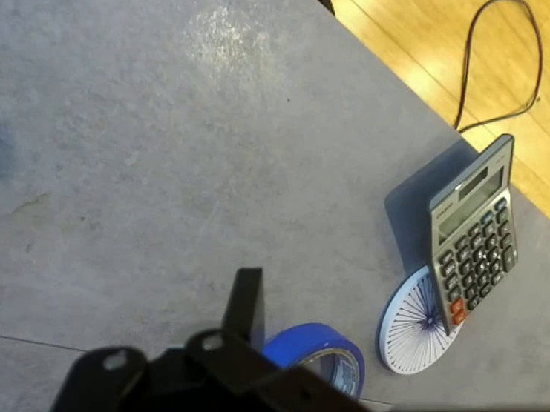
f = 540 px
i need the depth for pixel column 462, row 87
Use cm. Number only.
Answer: 138.3
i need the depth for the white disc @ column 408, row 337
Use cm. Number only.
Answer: 42.7
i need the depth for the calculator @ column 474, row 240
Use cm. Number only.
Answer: 41.5
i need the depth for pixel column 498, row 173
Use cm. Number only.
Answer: 40.4
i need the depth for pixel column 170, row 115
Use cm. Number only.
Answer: 27.2
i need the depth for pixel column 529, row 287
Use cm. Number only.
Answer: 53.7
